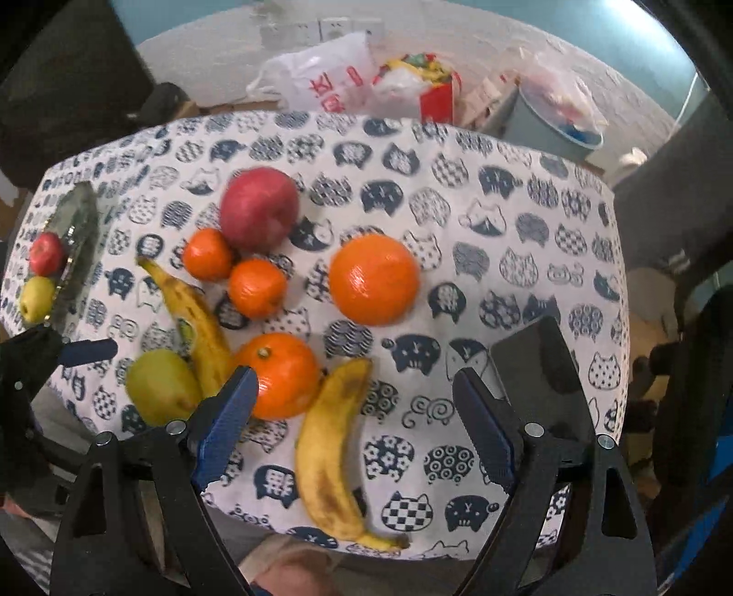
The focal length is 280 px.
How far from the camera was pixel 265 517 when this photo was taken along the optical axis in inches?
6.27

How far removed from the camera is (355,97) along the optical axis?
1.914 ft

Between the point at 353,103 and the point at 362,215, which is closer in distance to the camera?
the point at 362,215

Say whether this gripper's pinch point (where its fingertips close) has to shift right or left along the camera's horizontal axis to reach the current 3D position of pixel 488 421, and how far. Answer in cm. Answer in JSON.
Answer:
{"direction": "right", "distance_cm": 4.1}

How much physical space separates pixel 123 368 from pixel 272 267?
0.648 ft

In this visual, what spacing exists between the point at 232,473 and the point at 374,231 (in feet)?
0.788

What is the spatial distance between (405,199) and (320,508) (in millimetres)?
262

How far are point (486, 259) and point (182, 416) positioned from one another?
0.911ft

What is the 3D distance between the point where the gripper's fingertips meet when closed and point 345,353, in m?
0.098

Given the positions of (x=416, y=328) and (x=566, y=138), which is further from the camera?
(x=566, y=138)

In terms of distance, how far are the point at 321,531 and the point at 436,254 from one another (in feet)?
0.817

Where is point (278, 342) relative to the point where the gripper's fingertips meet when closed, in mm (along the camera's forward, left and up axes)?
(51, 51, 6)

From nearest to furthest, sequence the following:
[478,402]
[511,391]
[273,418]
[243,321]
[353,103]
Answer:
1. [478,402]
2. [273,418]
3. [511,391]
4. [243,321]
5. [353,103]

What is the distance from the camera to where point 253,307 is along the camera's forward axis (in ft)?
0.667

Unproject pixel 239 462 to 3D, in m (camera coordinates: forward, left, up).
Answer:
(0.185, 0.092, -0.133)

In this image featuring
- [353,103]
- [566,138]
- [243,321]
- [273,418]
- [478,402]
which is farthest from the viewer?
[353,103]

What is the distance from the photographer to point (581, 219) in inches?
8.93

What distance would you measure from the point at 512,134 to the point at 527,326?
58.7 cm

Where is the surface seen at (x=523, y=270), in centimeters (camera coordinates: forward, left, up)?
(23.2, -15.9, 2.5)

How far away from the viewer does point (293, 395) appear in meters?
0.169

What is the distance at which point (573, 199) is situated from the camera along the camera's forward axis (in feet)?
0.755

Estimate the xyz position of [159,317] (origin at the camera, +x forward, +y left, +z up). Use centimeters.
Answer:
(23.1, 19.3, -2.0)

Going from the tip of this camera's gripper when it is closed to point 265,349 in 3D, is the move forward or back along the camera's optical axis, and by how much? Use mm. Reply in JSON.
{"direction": "forward", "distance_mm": 45}

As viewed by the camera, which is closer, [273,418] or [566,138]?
[273,418]

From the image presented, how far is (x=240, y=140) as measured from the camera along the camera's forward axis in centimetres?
27.3

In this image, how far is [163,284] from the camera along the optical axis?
0.634ft

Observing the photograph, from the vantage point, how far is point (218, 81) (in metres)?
0.665
